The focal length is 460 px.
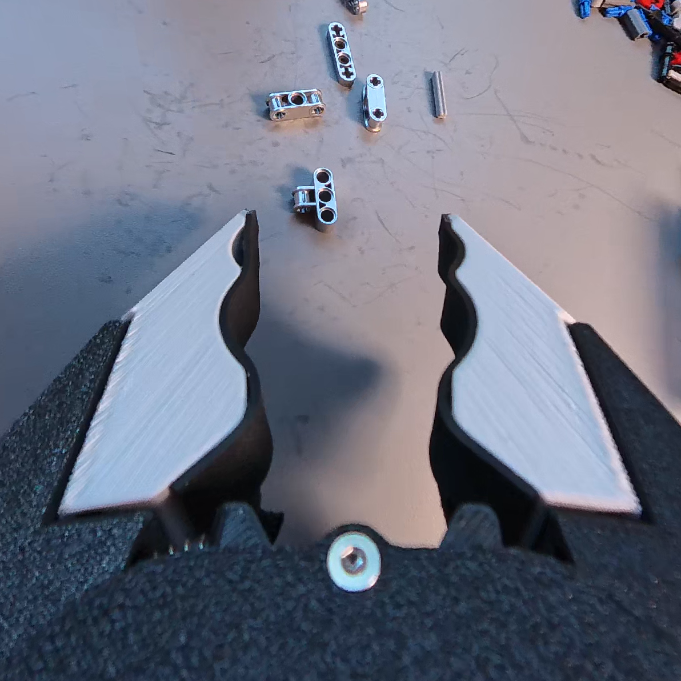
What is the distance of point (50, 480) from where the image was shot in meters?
0.069

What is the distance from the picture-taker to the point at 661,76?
21.8cm

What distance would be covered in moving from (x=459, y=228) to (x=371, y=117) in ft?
0.272

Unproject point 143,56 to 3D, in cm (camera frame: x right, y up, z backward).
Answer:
(-7.8, 11.2, -16.8)

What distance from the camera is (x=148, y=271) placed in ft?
0.510

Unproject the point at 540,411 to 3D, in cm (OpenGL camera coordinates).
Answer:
(3.3, -1.1, -7.6)

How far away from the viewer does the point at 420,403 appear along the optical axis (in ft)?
0.546

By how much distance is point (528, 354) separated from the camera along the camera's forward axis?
8.6cm

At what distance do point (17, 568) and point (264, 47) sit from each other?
192mm

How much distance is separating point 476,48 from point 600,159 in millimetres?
80

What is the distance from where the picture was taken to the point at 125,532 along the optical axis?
6.4 centimetres

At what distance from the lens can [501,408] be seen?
0.251ft

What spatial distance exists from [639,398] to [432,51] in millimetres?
188

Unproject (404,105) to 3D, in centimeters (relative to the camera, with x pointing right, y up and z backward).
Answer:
(2.9, 10.4, -18.8)

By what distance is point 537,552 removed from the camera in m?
0.071

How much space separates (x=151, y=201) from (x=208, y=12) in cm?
9.2

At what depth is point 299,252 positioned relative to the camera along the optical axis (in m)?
0.167
